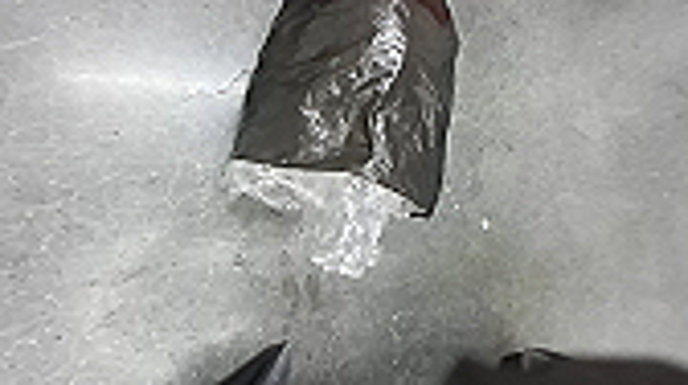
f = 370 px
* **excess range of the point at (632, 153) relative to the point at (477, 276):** 9.2 inches.
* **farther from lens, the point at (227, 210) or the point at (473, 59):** The point at (473, 59).
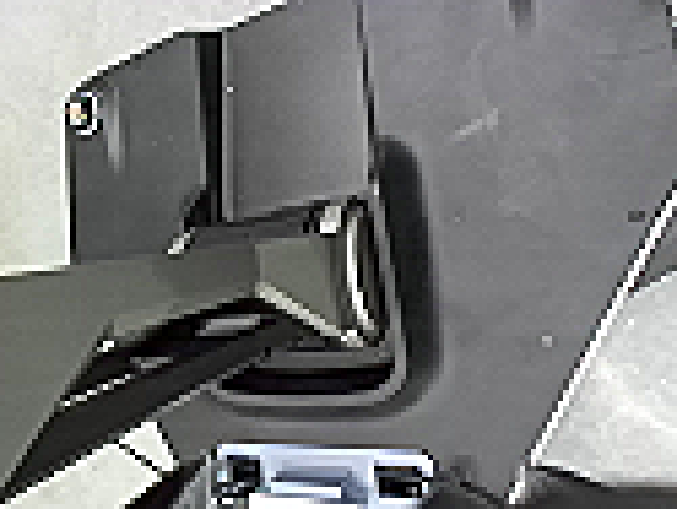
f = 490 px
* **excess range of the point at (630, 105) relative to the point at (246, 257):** 2.6 inches.
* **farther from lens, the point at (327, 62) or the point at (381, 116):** The point at (327, 62).
